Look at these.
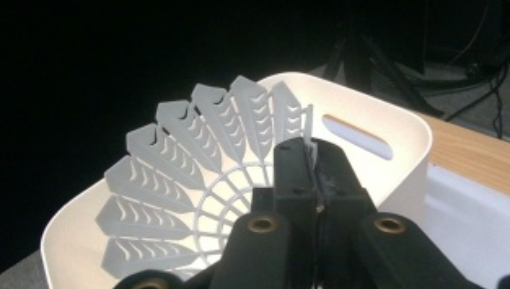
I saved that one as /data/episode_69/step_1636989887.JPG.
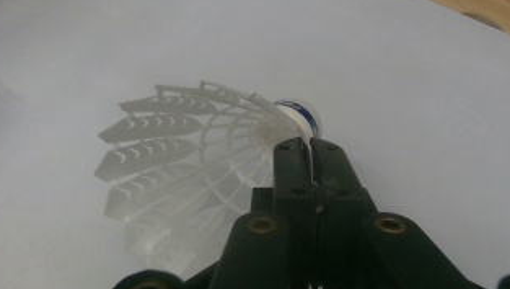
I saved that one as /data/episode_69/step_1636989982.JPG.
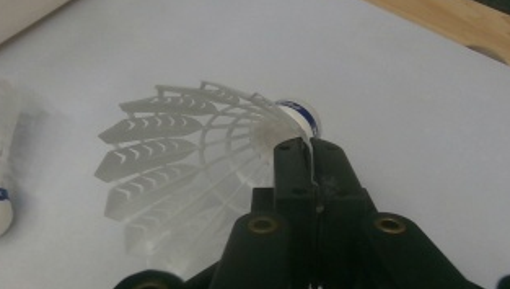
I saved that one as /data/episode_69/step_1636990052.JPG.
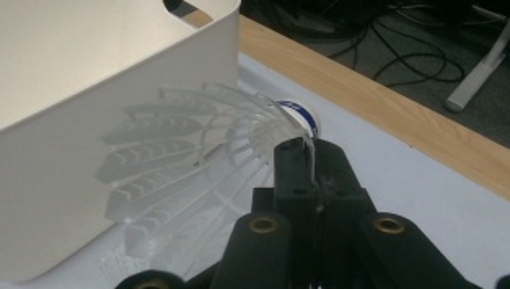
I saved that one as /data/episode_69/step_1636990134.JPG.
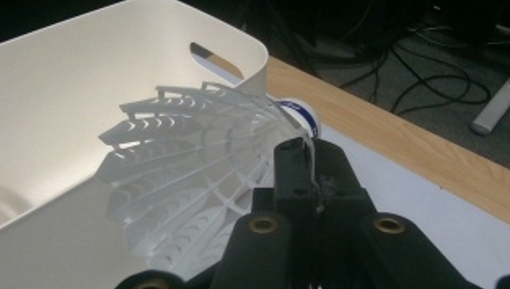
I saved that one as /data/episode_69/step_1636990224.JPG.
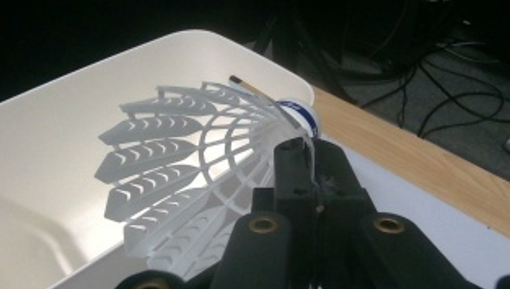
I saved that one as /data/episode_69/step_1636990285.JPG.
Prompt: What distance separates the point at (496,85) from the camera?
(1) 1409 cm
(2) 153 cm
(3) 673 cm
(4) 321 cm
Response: (2) 153 cm

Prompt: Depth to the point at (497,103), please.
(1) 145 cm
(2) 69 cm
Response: (1) 145 cm

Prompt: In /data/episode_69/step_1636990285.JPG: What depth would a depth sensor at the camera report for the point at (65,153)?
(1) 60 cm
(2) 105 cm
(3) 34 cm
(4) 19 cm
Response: (3) 34 cm

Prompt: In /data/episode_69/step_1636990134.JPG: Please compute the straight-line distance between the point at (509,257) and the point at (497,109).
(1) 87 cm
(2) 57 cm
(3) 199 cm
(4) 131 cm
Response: (4) 131 cm

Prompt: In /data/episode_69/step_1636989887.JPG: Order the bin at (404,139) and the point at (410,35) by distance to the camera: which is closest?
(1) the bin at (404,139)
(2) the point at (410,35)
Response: (1) the bin at (404,139)

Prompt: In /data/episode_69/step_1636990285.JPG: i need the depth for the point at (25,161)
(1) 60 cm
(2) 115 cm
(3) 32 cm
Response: (3) 32 cm

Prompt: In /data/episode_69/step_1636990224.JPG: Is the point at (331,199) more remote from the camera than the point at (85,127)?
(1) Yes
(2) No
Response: (2) No

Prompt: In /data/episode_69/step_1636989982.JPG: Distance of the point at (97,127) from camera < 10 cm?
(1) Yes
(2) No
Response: (2) No

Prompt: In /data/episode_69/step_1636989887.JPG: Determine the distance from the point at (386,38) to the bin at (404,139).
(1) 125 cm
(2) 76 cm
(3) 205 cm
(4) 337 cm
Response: (1) 125 cm

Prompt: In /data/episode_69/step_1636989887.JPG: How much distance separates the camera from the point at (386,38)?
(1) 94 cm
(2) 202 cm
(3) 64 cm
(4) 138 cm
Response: (4) 138 cm

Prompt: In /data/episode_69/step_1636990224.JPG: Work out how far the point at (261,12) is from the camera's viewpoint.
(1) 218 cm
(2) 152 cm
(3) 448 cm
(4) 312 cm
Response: (2) 152 cm

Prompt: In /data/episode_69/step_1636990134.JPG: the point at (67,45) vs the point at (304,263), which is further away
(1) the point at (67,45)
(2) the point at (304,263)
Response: (1) the point at (67,45)

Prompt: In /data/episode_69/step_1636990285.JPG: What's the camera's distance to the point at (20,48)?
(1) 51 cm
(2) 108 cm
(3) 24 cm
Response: (2) 108 cm

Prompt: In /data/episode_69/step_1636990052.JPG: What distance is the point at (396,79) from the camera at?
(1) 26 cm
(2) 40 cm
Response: (1) 26 cm

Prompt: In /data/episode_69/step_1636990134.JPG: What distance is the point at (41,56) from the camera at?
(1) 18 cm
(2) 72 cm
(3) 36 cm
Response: (3) 36 cm

